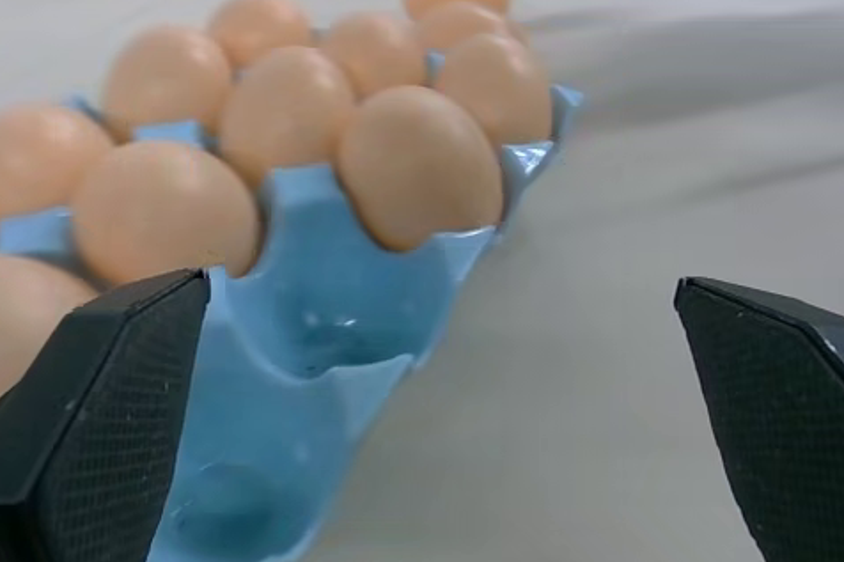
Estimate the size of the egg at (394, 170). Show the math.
Physical size: about 4.0 cm
Endpoints: (343, 186), (489, 143)
Size in the image = sqrt((489 - 343)^2 + (186 - 143)^2) = 152 px
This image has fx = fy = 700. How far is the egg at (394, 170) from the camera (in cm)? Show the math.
Distance = focal length * physical size / size in the image = 700 * 4.0 / 152 = 18.4 cm
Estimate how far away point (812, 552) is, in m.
0.07
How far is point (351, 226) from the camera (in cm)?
17.9
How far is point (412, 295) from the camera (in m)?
0.17
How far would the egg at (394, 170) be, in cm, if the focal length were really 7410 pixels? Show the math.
Distance = focal length * physical size / size in the image = 7410 * 4.0 / 152 = 195.0 cm
